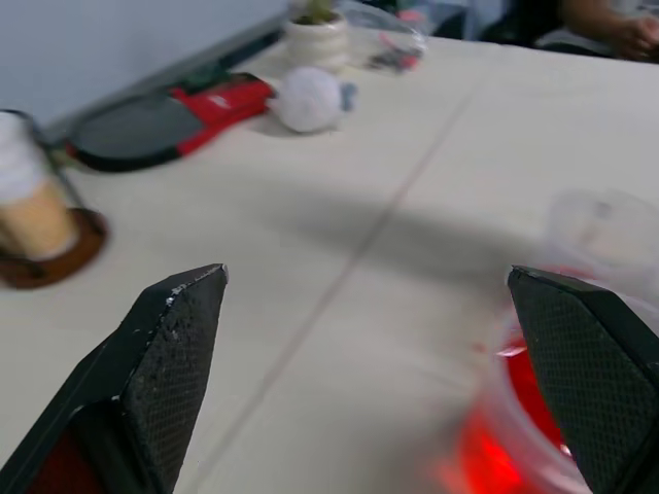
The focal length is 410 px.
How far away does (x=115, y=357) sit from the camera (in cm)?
6.2

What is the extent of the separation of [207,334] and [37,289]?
35.2 cm

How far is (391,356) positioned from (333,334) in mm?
46

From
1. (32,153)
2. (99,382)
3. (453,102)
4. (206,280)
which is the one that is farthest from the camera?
(453,102)

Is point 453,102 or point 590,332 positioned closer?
point 590,332

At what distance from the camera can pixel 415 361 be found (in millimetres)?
284

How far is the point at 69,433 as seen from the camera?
5.4cm

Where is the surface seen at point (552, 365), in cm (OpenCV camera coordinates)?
(4.6, 2.4, 8.3)

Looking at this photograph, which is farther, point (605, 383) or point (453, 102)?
point (453, 102)

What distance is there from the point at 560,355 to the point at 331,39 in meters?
0.610

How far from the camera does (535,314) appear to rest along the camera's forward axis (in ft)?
0.295

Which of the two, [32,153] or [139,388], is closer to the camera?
[139,388]

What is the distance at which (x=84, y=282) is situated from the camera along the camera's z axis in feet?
1.170

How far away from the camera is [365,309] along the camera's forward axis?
1.044 ft

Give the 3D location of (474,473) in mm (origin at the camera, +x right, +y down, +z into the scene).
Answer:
(79, 123, 218)

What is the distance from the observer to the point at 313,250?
0.366 metres

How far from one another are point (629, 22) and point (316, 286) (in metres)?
1.070

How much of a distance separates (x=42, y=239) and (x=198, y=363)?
0.334 metres

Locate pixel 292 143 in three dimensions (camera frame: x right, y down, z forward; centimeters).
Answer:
(-4.3, -12.8, 50.0)

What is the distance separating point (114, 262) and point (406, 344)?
10.60 inches

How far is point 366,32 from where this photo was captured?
684 millimetres

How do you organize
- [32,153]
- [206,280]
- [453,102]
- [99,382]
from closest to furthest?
[99,382], [206,280], [32,153], [453,102]

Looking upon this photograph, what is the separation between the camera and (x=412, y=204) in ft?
1.331
